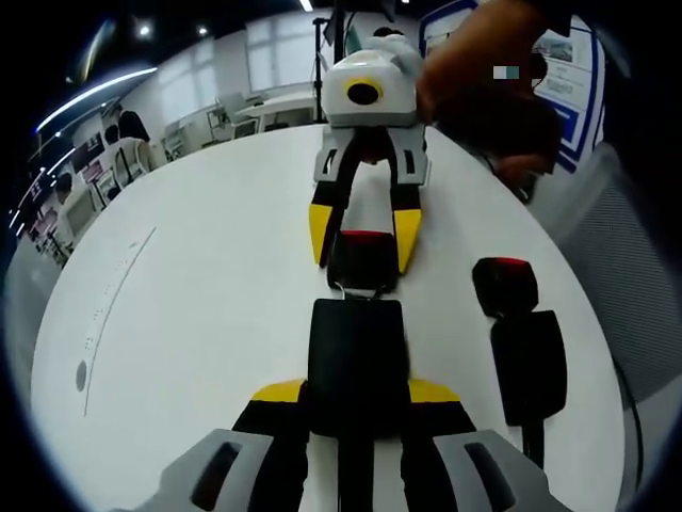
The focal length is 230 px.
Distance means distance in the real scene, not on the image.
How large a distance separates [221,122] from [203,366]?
3742 millimetres

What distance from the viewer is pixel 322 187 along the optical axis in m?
0.18

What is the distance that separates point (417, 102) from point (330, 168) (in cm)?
10.6

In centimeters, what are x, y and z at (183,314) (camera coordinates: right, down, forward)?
(-14.6, 3.4, 15.4)

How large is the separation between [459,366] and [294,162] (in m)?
0.36

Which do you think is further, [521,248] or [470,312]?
[521,248]

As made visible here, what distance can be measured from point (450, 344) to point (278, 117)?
2.48 metres

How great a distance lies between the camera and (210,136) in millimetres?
2496

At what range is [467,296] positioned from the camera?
16.1 centimetres

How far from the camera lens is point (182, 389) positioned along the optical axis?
4.44 inches

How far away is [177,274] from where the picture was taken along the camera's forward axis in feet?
0.60

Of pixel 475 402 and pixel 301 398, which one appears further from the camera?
pixel 475 402

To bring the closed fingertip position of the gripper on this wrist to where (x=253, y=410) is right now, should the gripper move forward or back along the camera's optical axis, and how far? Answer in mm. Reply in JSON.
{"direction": "back", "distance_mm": 45}

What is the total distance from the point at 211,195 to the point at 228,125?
11.262 ft

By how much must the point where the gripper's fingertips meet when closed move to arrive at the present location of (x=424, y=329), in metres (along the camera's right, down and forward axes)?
(0.046, -0.021, 0.030)

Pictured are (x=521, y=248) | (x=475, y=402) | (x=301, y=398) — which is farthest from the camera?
(x=521, y=248)

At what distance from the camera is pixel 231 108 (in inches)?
49.28

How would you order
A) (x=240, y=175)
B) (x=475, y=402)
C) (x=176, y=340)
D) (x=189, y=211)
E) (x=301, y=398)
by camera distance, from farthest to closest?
1. (x=240, y=175)
2. (x=189, y=211)
3. (x=176, y=340)
4. (x=475, y=402)
5. (x=301, y=398)

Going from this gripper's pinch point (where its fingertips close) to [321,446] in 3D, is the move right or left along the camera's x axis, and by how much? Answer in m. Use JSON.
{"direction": "left", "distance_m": 0.021}

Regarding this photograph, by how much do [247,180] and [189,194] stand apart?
12.3 centimetres

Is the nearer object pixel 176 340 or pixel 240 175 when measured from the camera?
pixel 176 340

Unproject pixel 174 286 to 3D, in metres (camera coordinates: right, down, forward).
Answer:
(-0.178, 0.012, 0.174)

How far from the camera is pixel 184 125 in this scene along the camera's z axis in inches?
87.95

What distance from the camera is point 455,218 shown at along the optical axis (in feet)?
0.74

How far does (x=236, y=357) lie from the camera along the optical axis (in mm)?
133

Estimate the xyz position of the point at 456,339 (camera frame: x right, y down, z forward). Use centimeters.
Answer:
(7.1, 4.5, 13.9)

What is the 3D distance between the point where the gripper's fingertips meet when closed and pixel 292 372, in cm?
4.3
